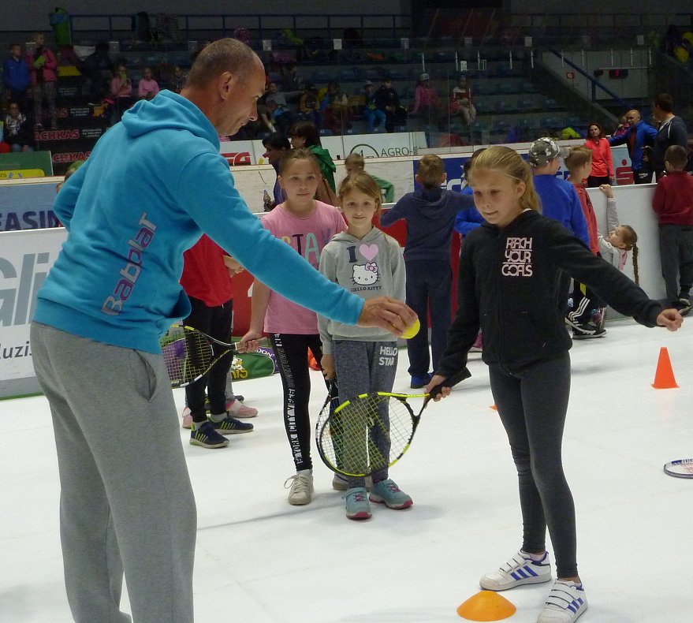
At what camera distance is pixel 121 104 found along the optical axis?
16734 mm

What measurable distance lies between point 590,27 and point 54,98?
34.7 ft

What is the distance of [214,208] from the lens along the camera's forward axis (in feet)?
7.22

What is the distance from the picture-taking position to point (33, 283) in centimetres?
721

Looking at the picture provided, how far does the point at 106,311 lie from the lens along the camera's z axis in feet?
7.39

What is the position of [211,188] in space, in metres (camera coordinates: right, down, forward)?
(-0.33, -0.30, 2.19)

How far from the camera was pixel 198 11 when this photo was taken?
72.9 ft

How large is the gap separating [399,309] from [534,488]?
1.24 meters

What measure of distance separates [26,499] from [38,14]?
59.7ft

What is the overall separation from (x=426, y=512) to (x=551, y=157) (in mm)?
3497

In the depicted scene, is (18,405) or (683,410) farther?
(18,405)

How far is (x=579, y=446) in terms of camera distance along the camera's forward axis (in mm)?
5176

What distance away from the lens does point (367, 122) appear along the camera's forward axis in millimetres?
16750

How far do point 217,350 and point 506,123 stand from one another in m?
11.1

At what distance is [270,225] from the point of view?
486 cm

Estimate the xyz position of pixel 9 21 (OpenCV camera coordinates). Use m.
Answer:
(-7.53, -6.48, 20.30)

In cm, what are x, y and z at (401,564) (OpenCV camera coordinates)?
(23, 103, 371)

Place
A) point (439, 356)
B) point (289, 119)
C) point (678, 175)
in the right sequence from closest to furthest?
point (439, 356)
point (678, 175)
point (289, 119)

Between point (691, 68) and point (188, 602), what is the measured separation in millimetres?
19194

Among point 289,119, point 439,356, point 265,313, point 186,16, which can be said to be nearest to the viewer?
point 265,313

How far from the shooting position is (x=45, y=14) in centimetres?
2052

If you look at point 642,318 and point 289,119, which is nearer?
point 642,318

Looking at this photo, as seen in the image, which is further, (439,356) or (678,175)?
(678,175)
